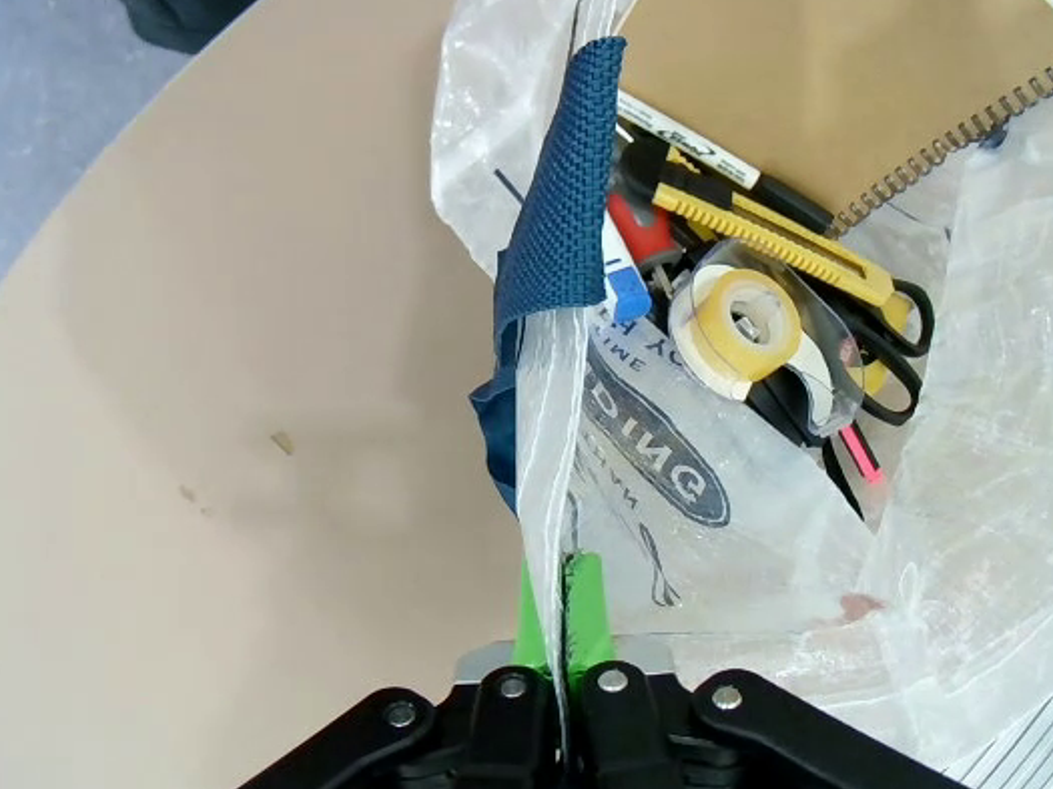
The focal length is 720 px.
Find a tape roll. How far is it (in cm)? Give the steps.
Position in the image: (743, 332)
Endpoints: (739, 381), (752, 271)
Apparent size = sqrt((752 - 739)^2 + (381 - 271)^2) = 111 px
Actual size ≈ 3.1 cm
Distance from the camera = focal length * actual size / apparent size = 720 * 3.1 / 111 = 20.1 cm
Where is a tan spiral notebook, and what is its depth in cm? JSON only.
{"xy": [841, 53], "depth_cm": 16.1}
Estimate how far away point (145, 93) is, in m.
1.012
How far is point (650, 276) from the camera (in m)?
0.202
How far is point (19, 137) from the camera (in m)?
0.953
